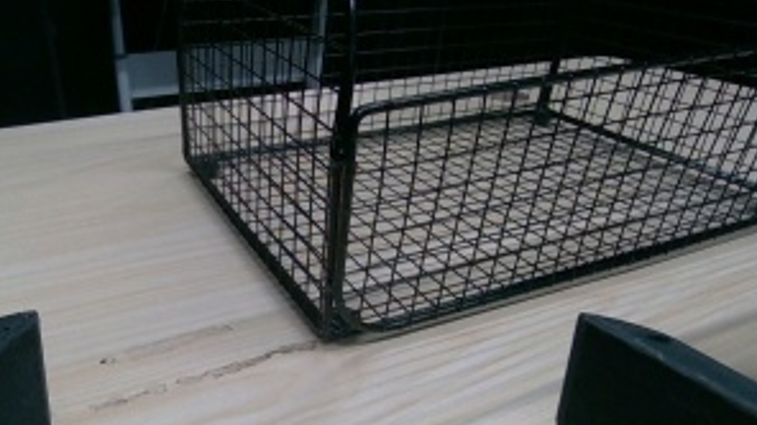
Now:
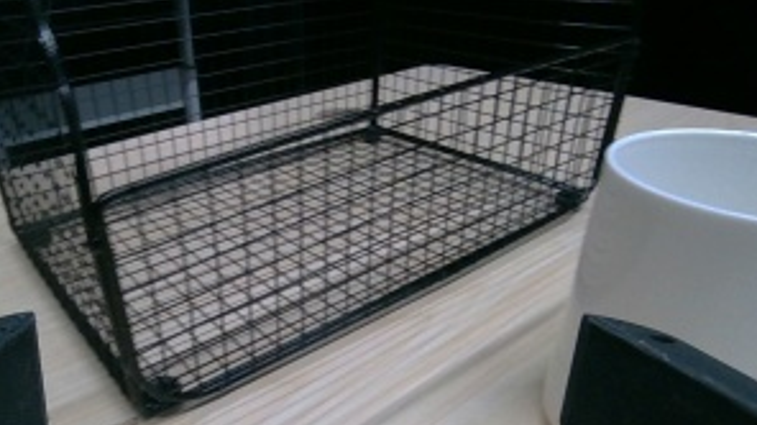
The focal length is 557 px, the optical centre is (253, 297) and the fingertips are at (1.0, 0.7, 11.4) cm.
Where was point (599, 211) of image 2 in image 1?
out of view
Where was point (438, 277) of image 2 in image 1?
[624, 261]
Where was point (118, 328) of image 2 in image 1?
[335, 244]
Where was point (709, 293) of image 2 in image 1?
out of view
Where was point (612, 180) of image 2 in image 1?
out of view
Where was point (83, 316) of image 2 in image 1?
[261, 243]
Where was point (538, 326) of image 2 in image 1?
[743, 324]
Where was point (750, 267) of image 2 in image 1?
out of view
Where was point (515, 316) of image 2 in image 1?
[713, 311]
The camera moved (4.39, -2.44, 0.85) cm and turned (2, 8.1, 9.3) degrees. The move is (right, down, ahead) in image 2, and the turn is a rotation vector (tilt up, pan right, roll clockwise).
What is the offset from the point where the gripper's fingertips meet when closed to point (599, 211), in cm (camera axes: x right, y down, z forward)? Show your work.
In image 1: out of view, so can't triangulate
Estimated depth ~ 16.5 cm
Right of the camera ~ 10.4 cm
Down from the camera ~ -2.6 cm
From the fingertips = (right, down, depth) - fingertips = (10.4, -2.6, 16.5) - (1.0, 0.7, 11.4) = (9.4, -3.3, 5.1) cm
Would the fingertips close on that exact spot? no
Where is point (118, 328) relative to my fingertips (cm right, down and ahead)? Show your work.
In image 1: (335, 244)
Lens distortion: small
With the camera's turn undone = (335, 244) rotated by (-2, -8.1, -9.3) degrees = (248, 258)
Disparity in x = 248 - 118 = 130 px
Pixels from centre = 248 - 253 = -5 px
Depth = (focal length * move right - pixels from centre * move ahead) / disparity = (557 * 4.39 - (-5) * 0.85) / 130 = (2445.23 - (-4.25)) / 130 = 2449.48 / 130 = 18.8 cm
Right of the camera = (x - centre x) * depth / focal length = (118 - 253) * 18.8 / 557 = -4.6 cm
Down from the camera = (y - centre y) * depth / focal length = (328 - 297) * 18.8 / 557 = 1.0 cm
From the fingertips = (right, down, depth) - fingertips = (-4.6, 1.0, 18.8) - (1.0, 0.7, 11.4) = (-5.6, 0.3, 7.4) cm
Would the fingertips close on that exact spot? no
